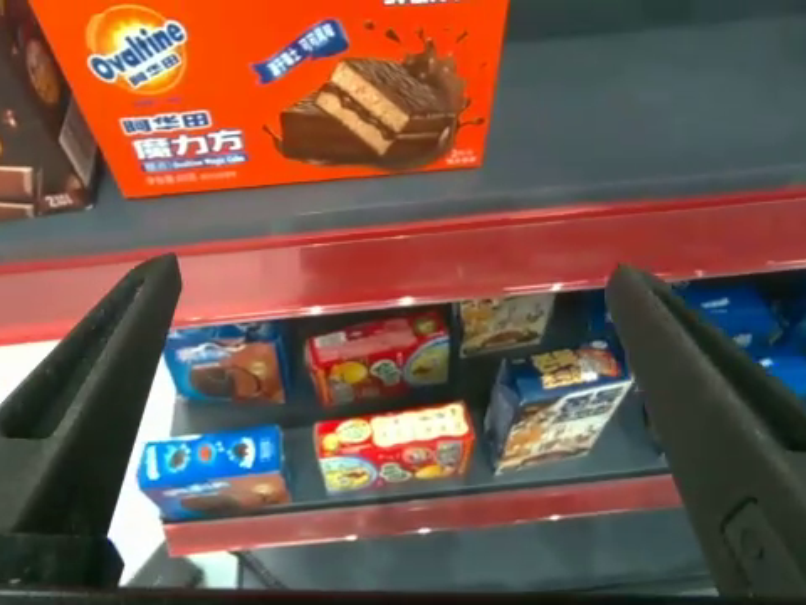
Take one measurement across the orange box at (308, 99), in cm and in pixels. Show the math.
Physical span ≈ 17.2 cm
Endpoints: (76, 99), (492, 99)
Apparent span = 492 − 76 = 416 px
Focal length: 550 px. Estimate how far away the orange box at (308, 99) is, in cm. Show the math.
Depth = focal length × physical span ÷ apparent span = 550 × 17.2 ÷ 416 = 22.7 cm
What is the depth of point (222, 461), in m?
0.522
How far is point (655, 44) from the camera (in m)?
0.326
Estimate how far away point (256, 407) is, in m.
0.656
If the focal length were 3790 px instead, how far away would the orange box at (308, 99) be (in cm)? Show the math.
Depth = focal length × physical span ÷ apparent span = 3790 × 17.2 ÷ 416 = 156.7 cm
